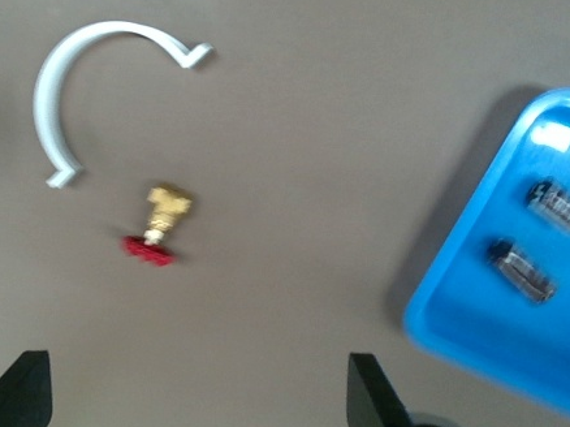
Taken left-right from the claw, the white curved clip is located 13.4 cm to the left.
In this camera frame, the fingers aim at the white curved clip once they move up.
The forward distance from the fingertips along the gripper's axis to the white curved clip is 30.8 cm.
